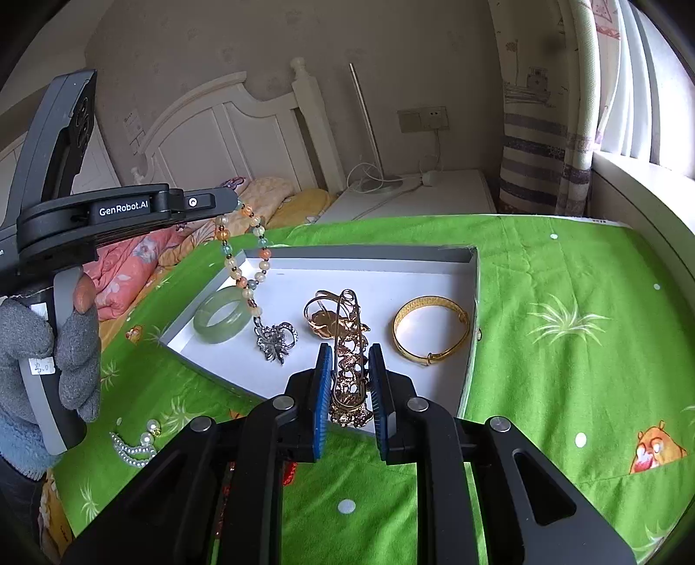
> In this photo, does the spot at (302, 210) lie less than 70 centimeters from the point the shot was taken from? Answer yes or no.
no
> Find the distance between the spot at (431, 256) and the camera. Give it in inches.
9.4 inches
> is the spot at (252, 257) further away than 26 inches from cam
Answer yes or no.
no
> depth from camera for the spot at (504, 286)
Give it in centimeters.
21.2 centimeters
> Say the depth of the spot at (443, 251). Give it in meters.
0.230 meters
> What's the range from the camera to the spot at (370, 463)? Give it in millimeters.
134 millimeters
